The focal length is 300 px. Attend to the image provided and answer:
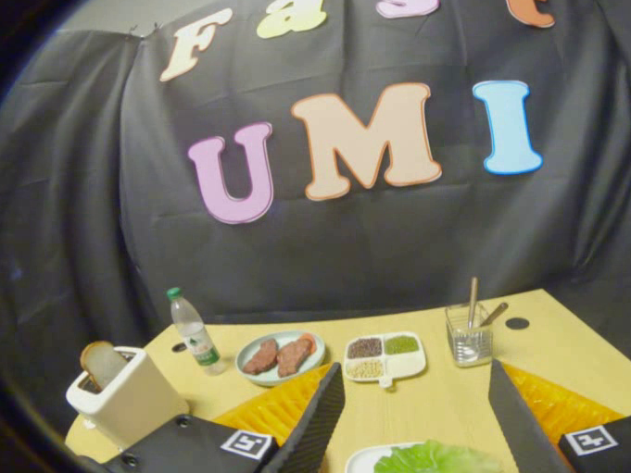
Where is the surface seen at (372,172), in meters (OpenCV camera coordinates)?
(0.151, -0.203, 0.816)

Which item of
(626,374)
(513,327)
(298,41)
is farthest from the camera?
(298,41)

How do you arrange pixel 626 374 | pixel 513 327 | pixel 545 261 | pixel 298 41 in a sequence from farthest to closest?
pixel 298 41 > pixel 545 261 > pixel 513 327 > pixel 626 374

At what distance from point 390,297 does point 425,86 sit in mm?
730

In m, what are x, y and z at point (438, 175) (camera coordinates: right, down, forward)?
(0.329, -0.198, 0.772)

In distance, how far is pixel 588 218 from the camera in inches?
24.21

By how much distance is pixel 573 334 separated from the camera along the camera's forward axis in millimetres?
421

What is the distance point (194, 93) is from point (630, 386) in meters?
1.46

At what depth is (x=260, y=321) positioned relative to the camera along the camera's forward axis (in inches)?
39.13

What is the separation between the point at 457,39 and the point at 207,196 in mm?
973

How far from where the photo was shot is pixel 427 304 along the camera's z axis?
0.85 m

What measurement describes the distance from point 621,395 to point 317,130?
3.253 feet

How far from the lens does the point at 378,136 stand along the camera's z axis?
31.26 inches

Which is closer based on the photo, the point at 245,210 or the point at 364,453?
the point at 364,453

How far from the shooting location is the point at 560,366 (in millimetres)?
359

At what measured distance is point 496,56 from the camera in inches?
25.97

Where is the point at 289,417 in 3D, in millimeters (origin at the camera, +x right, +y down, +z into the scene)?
(-16, 74, 94)

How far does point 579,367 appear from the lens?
329 mm

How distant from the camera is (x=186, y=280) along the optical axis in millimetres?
1028

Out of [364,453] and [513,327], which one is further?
[513,327]

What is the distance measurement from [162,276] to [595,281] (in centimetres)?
149.1

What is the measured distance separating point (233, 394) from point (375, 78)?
0.98 meters

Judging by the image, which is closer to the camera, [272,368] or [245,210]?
[272,368]
